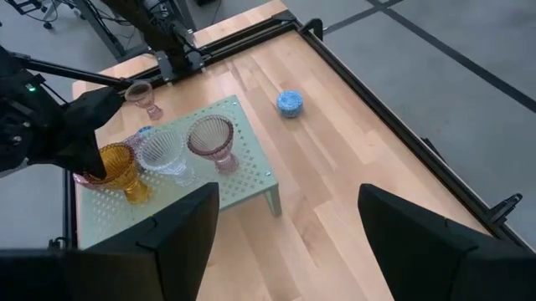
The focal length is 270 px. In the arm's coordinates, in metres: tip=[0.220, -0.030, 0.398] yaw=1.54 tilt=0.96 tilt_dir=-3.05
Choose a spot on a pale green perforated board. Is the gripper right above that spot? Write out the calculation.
Pale green perforated board: at (106, 216)
Spot straight below the gripper: (316, 297)
Offset right in the picture ≈ -0.318 m
Offset up in the picture ≈ 0.107 m
Picture right, in the arm's axes = (cos(yaw), sin(yaw)) = (cos(1.54), sin(1.54)) = (0.031, 1.000)
Picture up, in the arm's axes = (-sin(yaw), cos(yaw)) = (-1.000, 0.031)
Move = offset right · picture right + offset up · picture up = -0.318 · (0.031, 1.000) + 0.107 · (-1.000, 0.031) = (-0.117, -0.315) m
Goal = tip + move = (0.220, -0.030) + (-0.117, -0.315) = (0.103, -0.345) m
Length of the move = √((-0.117)² + (-0.315)²) = 0.336 m
Lined up (within 0.02 m)? 0.336 ≥ 0.02, so no
